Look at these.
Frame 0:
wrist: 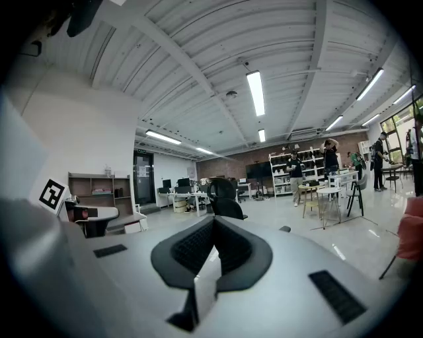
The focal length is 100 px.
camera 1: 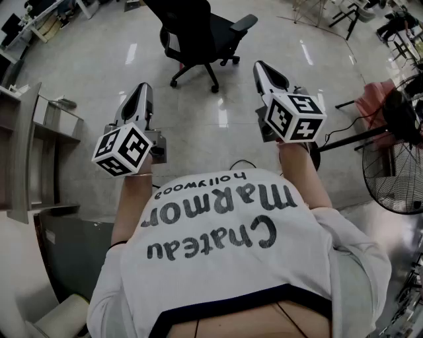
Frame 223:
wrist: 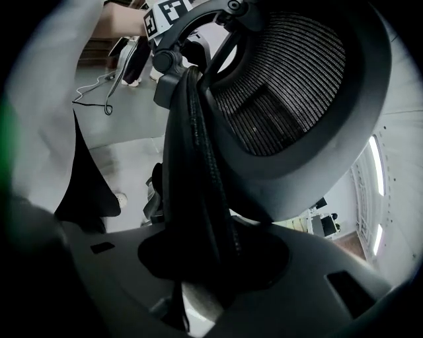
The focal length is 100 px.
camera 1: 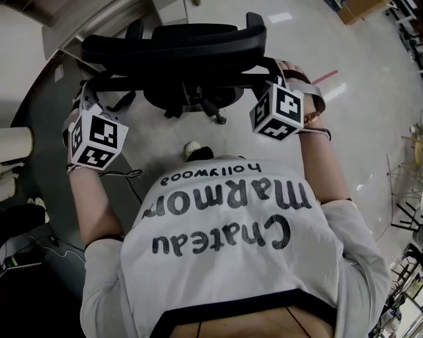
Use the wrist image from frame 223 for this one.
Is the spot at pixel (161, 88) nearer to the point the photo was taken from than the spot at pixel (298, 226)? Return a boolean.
true

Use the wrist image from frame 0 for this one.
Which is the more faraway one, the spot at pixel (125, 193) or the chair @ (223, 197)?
spot at pixel (125, 193)

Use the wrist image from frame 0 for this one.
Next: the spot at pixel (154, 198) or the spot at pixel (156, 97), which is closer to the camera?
spot at pixel (156, 97)

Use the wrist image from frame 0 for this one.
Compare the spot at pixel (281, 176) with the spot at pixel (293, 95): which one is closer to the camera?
spot at pixel (293, 95)

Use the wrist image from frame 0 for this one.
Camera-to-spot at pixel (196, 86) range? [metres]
1.58

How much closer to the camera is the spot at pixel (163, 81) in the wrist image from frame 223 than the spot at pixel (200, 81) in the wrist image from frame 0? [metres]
1.14

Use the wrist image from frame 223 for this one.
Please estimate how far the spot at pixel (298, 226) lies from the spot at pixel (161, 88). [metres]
3.75

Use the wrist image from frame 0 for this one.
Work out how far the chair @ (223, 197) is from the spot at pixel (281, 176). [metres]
4.46

